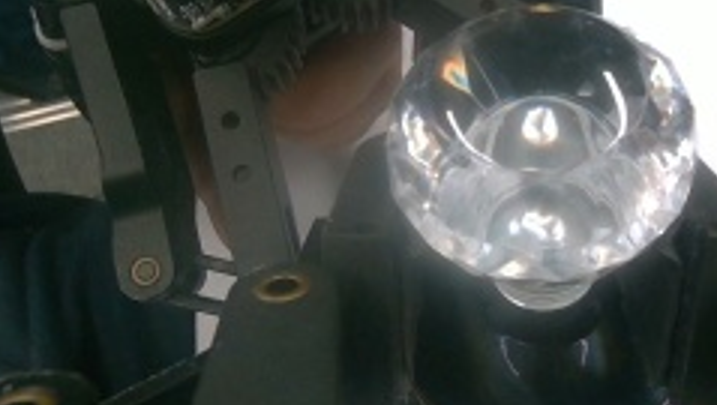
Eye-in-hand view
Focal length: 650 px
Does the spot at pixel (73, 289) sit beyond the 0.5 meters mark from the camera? no
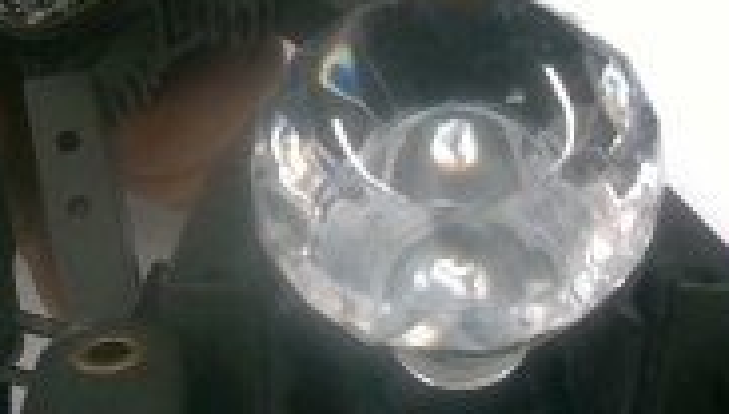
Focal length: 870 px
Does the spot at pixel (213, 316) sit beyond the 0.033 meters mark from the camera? yes
